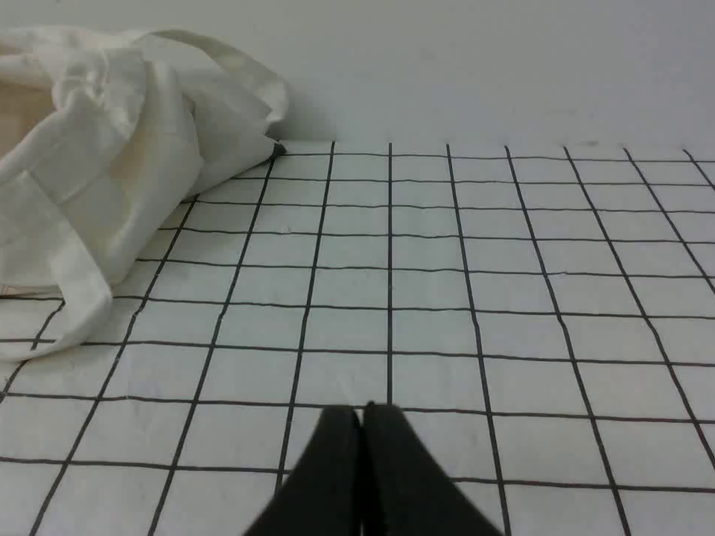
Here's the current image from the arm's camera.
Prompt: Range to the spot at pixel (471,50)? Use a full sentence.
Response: The depth of the spot at pixel (471,50) is 50.1 cm.

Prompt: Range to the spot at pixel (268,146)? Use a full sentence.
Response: The depth of the spot at pixel (268,146) is 49.4 cm.

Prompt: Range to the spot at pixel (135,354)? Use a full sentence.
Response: The depth of the spot at pixel (135,354) is 32.9 cm.

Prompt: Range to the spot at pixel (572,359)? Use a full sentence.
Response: The depth of the spot at pixel (572,359) is 33.7 cm.

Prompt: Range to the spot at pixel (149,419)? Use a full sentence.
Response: The depth of the spot at pixel (149,419) is 29.6 cm.

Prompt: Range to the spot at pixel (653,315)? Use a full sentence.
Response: The depth of the spot at pixel (653,315) is 36.9 cm.

